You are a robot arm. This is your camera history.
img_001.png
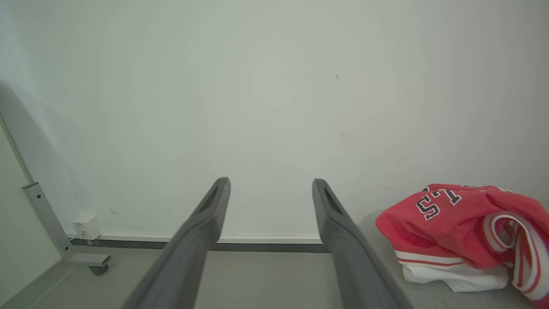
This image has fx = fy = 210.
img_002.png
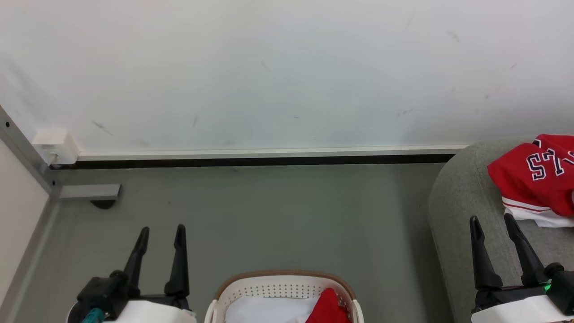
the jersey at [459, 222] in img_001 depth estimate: 8.3in.
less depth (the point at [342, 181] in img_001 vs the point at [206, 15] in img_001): The point at [206, 15] in img_001.
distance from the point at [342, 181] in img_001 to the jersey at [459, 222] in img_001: 17.0in.
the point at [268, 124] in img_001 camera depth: 23.9in.
